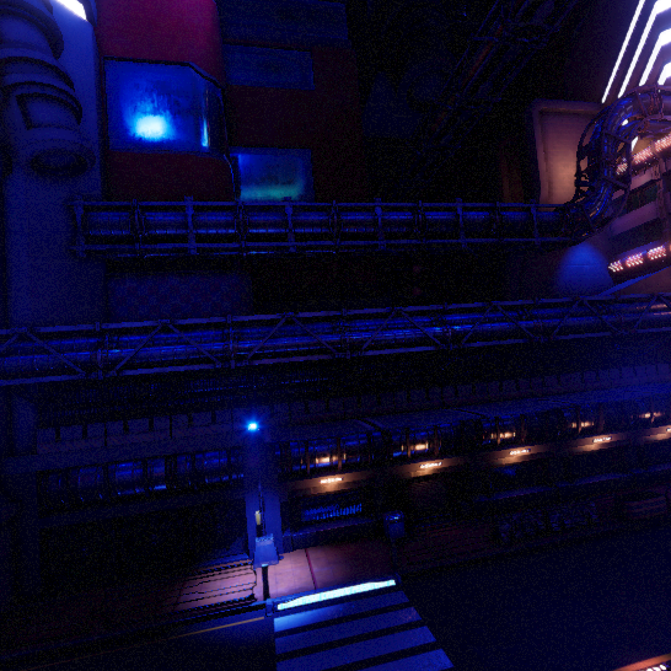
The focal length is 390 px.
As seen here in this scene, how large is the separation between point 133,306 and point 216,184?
27.6ft

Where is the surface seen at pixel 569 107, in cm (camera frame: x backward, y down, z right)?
(-3414, -1951, 2020)

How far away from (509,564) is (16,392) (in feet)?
68.3

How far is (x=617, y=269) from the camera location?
32.7 m

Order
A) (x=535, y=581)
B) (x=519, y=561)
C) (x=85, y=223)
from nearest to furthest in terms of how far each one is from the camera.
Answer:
(x=535, y=581), (x=519, y=561), (x=85, y=223)

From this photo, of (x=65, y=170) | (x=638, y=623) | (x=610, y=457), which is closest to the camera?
(x=638, y=623)

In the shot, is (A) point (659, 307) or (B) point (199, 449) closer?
(B) point (199, 449)

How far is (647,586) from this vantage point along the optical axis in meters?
12.4

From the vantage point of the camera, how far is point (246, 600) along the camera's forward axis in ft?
45.2

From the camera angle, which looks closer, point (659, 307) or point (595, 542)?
point (595, 542)

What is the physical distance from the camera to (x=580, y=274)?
3287cm

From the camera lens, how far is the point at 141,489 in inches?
670

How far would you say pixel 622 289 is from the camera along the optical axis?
2737cm

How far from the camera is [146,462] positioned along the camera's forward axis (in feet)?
55.5

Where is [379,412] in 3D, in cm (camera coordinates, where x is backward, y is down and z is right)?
(-1892, 379, 215)

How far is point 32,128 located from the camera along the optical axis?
49.1ft

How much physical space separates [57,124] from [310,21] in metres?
27.9

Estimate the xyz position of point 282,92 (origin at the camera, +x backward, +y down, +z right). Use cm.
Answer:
(-3287, -1954, -426)

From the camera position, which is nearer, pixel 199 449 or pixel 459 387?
pixel 199 449

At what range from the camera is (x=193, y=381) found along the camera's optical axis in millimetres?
17729

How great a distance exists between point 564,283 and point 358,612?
30.2m

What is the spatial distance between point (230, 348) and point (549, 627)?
14.5m

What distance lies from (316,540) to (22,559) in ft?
38.4
